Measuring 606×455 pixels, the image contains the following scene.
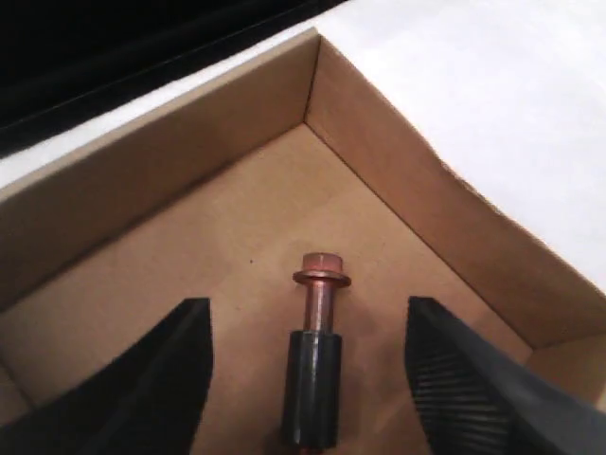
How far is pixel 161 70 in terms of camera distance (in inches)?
8.15

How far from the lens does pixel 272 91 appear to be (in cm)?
17.2

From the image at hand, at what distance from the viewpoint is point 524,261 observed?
0.157m

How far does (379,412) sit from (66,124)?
159mm

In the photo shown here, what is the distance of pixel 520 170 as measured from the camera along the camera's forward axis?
0.214m

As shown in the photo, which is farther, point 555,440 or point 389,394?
point 389,394

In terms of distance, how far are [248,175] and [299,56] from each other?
0.051 meters

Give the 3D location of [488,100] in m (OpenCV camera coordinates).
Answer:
(0.089, -0.052, 0.229)

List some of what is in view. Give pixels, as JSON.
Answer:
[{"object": "cardboard box", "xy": [399, 180]}]

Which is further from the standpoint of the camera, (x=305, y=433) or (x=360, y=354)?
(x=360, y=354)

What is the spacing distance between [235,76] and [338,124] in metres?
0.051

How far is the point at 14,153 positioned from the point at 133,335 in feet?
0.272

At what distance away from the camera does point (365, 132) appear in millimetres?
179

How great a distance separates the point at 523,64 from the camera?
243mm

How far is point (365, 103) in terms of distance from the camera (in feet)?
0.557

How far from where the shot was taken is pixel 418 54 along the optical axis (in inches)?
9.20

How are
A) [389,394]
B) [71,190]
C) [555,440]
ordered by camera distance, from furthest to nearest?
[389,394] > [71,190] > [555,440]

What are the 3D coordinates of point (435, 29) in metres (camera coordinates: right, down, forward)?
(0.068, -0.091, 0.243)
